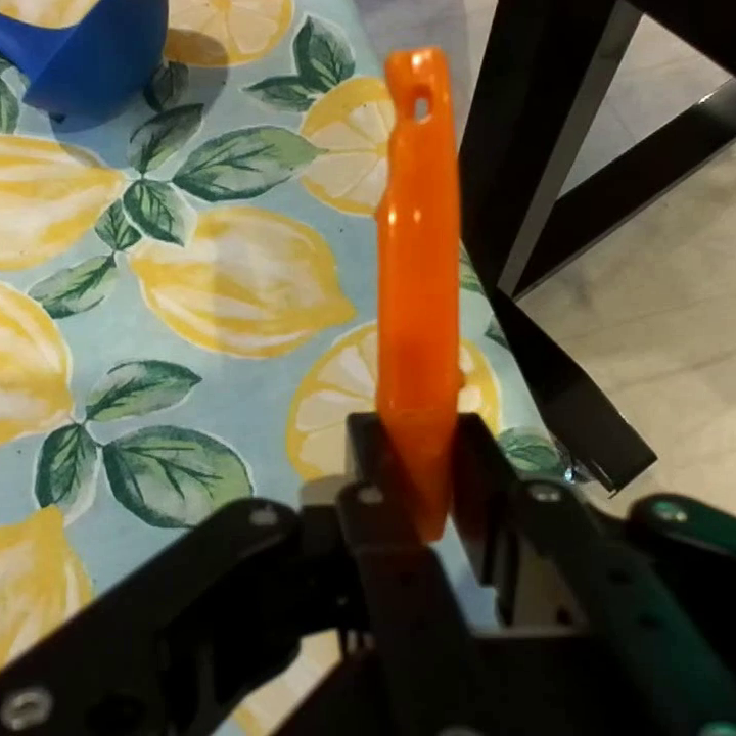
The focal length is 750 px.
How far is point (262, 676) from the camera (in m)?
0.119
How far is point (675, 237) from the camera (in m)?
1.216
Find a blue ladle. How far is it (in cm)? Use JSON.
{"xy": [86, 62], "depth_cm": 28.6}
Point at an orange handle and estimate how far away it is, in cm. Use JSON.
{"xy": [417, 216], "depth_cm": 15.0}
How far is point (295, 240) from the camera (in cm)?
30.3
